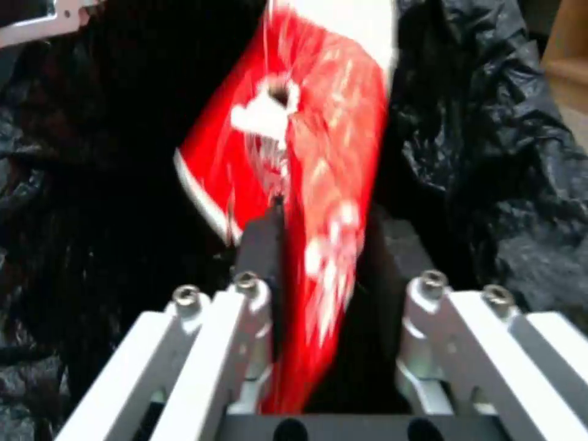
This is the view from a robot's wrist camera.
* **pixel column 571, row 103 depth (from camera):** 31.6 inches.
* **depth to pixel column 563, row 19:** 31.5 inches.
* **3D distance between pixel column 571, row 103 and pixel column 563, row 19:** 6.7 inches.
